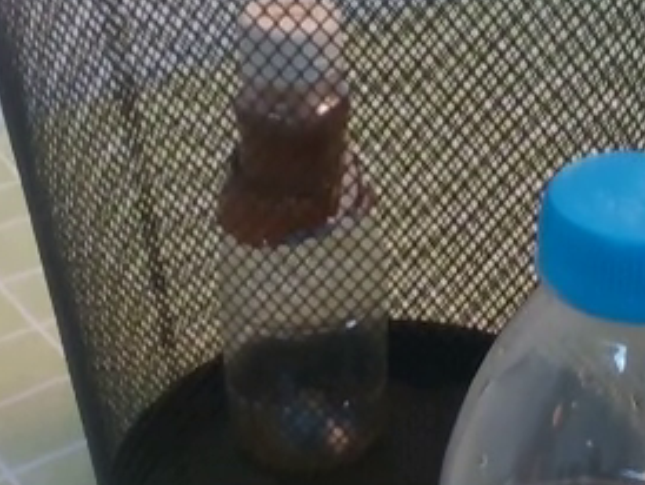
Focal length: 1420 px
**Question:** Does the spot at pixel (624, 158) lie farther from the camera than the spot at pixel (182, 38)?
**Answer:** no

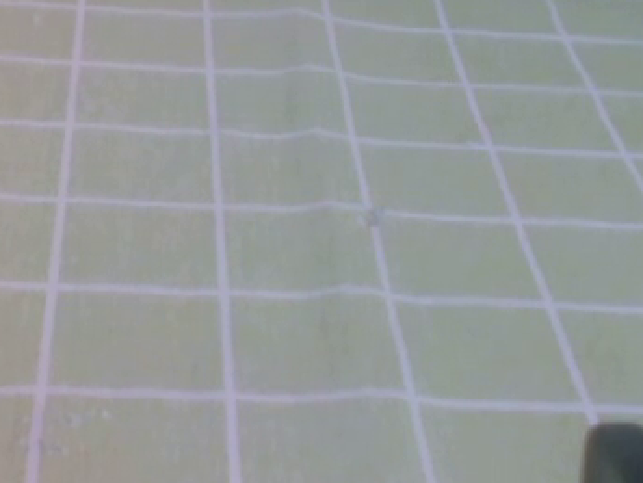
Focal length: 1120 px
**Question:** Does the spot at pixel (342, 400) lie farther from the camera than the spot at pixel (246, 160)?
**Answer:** no

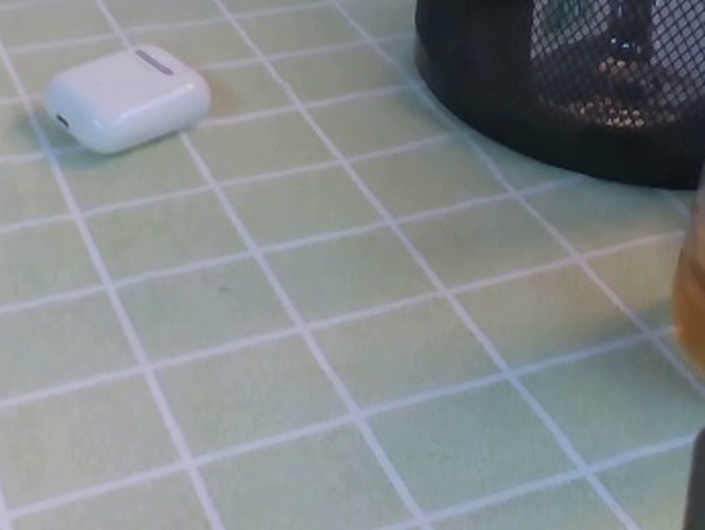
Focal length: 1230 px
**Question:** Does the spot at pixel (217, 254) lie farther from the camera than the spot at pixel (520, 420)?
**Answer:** yes

